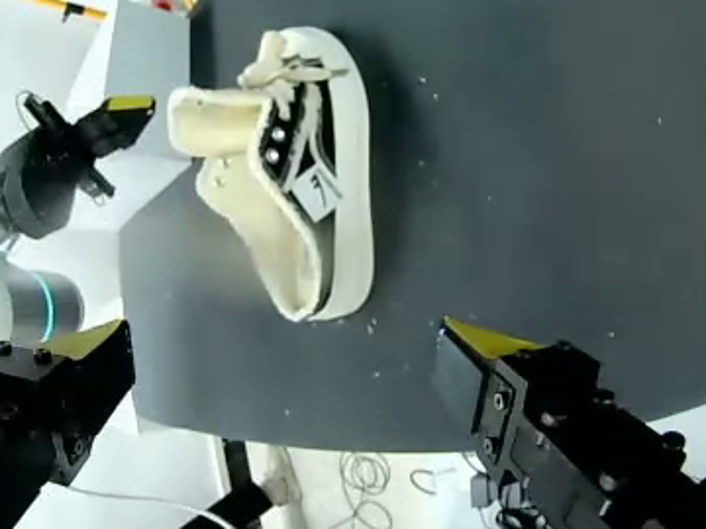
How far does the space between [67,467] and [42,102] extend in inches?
13.88

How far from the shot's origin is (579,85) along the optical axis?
0.691 ft

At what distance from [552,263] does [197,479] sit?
1.837 meters

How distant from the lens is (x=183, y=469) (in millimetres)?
1550

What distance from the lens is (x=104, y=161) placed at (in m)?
0.478

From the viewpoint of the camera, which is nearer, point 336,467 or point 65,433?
point 65,433

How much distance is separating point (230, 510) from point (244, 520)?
68 millimetres

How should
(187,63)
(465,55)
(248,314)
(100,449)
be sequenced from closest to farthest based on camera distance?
(465,55), (248,314), (187,63), (100,449)

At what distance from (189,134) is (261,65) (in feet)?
0.260

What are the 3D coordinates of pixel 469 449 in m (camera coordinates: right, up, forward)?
(0.085, -0.133, 0.265)

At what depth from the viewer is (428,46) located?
283 millimetres

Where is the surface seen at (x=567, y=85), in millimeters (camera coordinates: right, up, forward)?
(138, 102, 216)

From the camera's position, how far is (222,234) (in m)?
0.477

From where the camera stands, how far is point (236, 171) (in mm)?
315

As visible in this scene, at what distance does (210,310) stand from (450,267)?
0.327 m

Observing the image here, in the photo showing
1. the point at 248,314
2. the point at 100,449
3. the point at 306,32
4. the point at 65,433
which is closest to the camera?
the point at 65,433

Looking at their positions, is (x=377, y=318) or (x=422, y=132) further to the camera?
(x=377, y=318)

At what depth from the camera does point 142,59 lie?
50.5 centimetres

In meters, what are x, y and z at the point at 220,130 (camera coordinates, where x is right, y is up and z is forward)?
(-0.100, 0.100, 0.290)

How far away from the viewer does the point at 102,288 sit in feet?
4.757

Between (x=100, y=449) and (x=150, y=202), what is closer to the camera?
(x=150, y=202)

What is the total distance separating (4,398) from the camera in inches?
2.30

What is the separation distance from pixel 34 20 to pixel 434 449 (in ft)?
7.332
